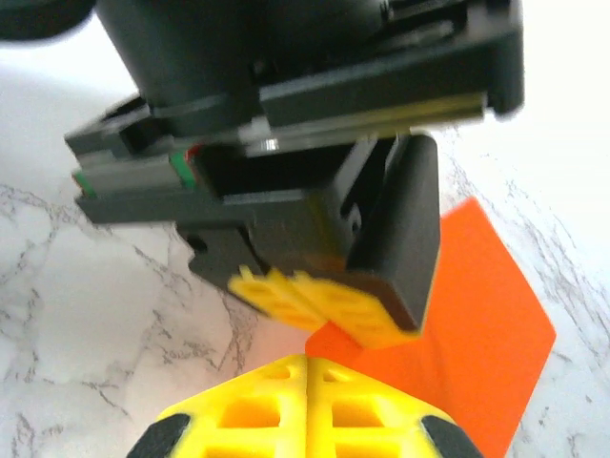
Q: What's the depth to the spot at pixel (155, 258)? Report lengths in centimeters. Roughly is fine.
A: Close to 15 centimeters.
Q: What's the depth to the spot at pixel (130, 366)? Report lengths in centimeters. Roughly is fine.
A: Close to 13 centimeters.
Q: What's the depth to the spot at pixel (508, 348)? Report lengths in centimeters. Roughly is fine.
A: Close to 19 centimeters.
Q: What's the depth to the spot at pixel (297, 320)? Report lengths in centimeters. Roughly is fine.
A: Close to 11 centimeters.
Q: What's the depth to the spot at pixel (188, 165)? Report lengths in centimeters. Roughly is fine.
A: Close to 7 centimeters.
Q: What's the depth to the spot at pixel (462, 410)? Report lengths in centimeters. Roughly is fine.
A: Close to 16 centimeters.
